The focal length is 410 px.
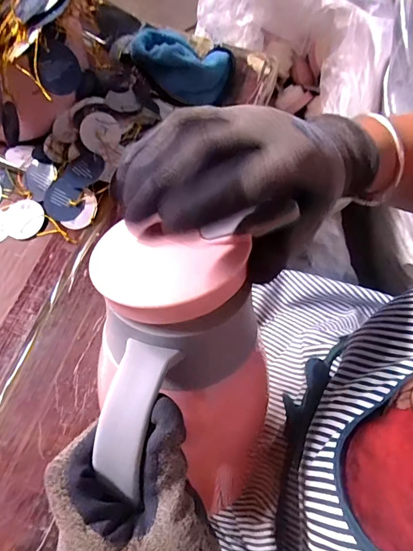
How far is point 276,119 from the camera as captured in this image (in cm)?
23.2

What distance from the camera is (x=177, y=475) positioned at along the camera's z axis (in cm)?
19.9

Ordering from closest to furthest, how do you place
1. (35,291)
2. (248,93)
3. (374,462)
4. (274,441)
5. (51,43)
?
(374,462)
(274,441)
(51,43)
(35,291)
(248,93)

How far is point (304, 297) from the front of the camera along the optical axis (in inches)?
20.77

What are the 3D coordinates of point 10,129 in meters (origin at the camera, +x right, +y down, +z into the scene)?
(-0.230, -0.170, 0.506)

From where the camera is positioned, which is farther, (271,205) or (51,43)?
(51,43)

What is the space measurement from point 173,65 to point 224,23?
0.712 ft

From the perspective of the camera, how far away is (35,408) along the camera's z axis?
0.429m

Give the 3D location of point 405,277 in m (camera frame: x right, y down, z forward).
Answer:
(0.426, 0.007, 0.871)

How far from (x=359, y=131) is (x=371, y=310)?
273mm

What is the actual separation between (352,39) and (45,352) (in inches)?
27.09

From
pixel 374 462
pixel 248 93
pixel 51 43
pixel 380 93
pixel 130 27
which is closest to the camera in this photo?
pixel 374 462

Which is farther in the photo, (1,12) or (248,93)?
(248,93)

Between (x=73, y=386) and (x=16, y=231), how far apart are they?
0.692 ft

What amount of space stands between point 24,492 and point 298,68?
85.2 cm

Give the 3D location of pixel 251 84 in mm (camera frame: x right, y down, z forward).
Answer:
(67, -278, 625)

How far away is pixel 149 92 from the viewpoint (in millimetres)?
588

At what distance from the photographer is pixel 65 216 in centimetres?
52.2

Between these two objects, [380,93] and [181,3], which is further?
[181,3]

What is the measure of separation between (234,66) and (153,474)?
585 millimetres

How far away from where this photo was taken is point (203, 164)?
0.663ft

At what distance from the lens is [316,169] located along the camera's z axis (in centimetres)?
23.3

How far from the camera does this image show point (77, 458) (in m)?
0.194
